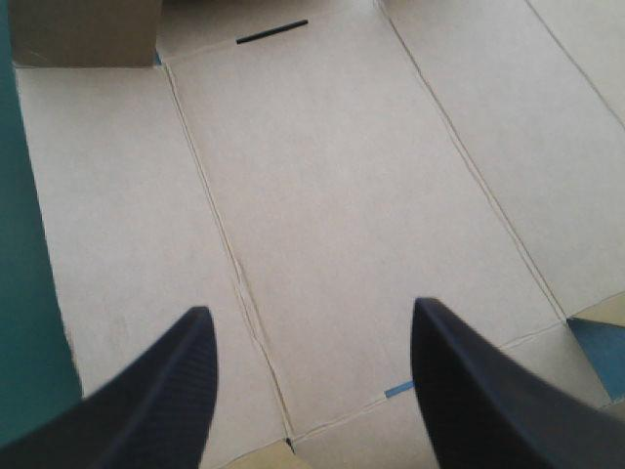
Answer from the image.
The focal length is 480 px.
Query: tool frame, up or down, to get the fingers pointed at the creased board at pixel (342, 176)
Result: down
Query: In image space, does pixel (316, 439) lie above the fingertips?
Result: no
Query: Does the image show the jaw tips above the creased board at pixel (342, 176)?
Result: no
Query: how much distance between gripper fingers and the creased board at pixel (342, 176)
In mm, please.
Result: 223 mm
